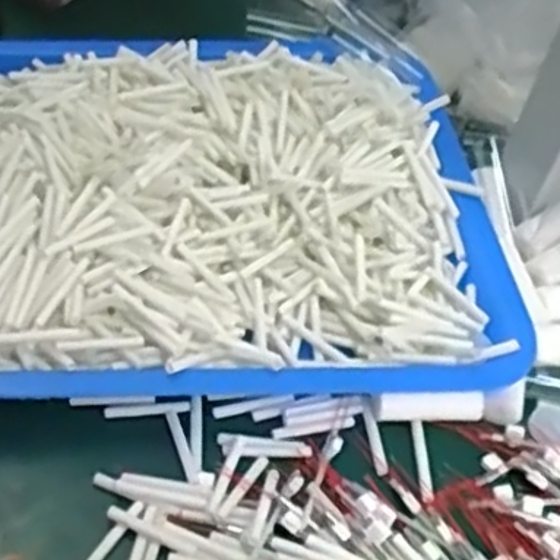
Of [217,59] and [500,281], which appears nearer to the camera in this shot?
[500,281]

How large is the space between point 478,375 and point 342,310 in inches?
2.88

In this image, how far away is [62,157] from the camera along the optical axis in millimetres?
425

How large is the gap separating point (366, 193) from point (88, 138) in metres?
0.153

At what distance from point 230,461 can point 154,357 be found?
0.190 feet

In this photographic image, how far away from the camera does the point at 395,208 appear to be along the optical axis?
0.477 meters

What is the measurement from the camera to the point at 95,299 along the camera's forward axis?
1.327 ft

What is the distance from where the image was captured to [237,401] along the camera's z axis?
42.4 centimetres

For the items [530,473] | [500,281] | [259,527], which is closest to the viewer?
[259,527]

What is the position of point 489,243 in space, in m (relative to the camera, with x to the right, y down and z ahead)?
(0.109, -0.020, 0.481)

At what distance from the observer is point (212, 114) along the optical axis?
0.481 meters

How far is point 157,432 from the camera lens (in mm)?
409

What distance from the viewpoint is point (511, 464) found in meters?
0.425

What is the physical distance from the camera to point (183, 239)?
17.49 inches

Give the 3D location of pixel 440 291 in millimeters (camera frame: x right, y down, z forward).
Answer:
(82, 5, 467)

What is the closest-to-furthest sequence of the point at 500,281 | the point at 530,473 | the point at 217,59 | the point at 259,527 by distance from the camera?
the point at 259,527
the point at 530,473
the point at 500,281
the point at 217,59

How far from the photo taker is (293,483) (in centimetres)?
39.4

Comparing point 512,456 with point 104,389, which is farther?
point 512,456

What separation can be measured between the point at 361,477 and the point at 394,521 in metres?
0.024

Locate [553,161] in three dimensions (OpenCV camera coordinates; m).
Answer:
(0.147, -0.065, 0.494)

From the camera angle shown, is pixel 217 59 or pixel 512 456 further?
pixel 217 59

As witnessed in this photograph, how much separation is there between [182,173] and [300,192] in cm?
6.6

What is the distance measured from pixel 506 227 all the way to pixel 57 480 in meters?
0.278
